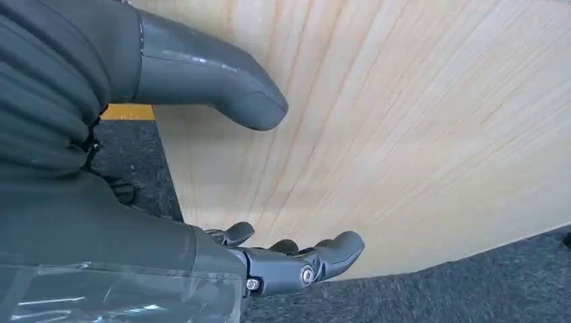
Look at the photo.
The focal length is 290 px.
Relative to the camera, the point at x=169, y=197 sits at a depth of 76 centimetres.
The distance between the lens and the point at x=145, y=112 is 82 centimetres.
